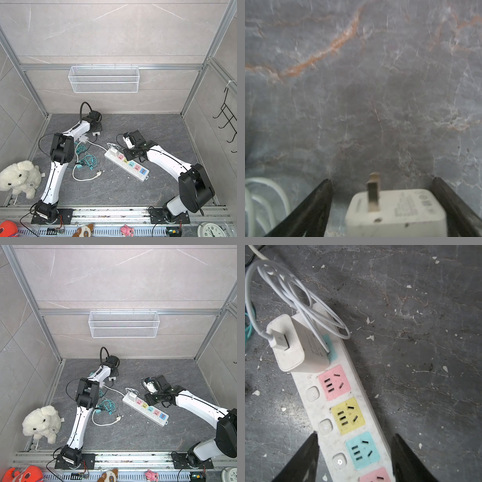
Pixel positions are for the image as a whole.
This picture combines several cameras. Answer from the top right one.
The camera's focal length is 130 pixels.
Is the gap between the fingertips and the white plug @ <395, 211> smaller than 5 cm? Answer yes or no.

yes

